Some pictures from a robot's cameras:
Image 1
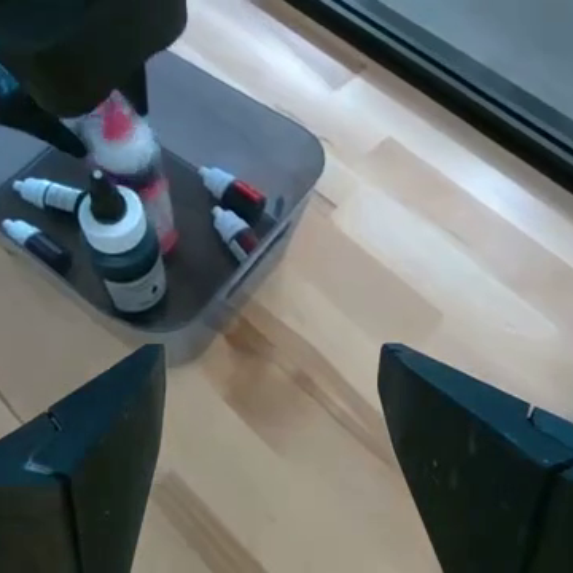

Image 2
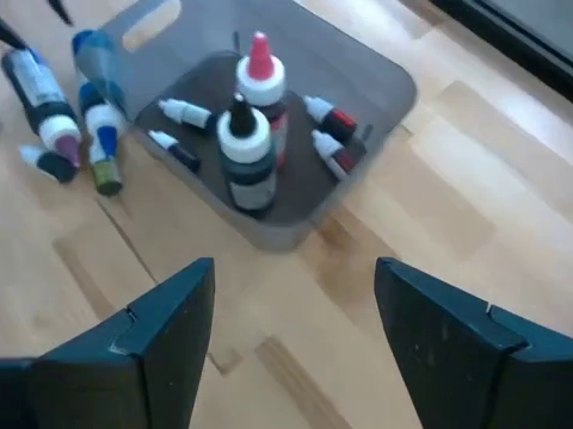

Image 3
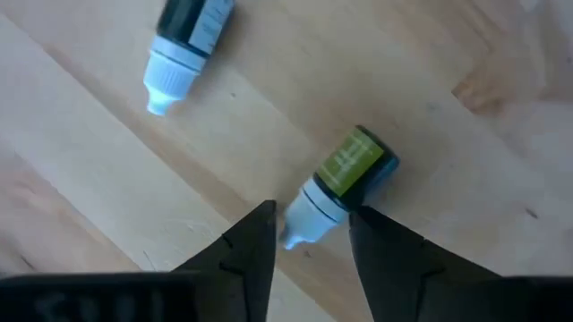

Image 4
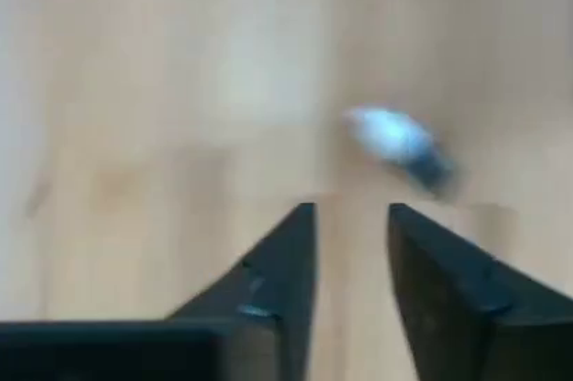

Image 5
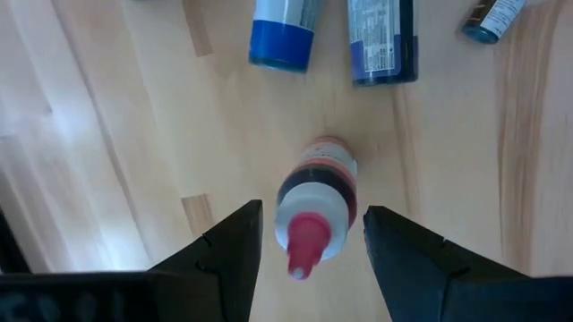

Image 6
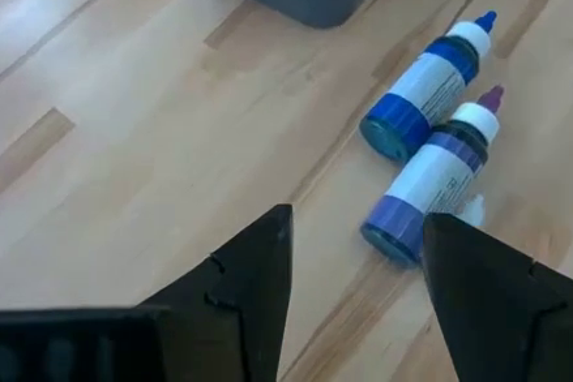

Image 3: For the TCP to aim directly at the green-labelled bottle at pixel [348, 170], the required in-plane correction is 9 mm right and 21 mm up.
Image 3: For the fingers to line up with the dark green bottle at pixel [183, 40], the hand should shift 46 mm left.
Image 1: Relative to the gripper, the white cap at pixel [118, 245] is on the left.
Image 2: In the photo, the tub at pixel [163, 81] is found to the left of the gripper.
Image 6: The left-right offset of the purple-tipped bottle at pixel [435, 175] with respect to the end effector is 49 mm right.
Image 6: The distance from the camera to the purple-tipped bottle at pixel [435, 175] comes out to 222 mm.
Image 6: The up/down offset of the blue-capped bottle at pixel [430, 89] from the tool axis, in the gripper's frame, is 7 mm up.
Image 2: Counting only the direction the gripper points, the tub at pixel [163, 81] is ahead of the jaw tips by 255 mm.
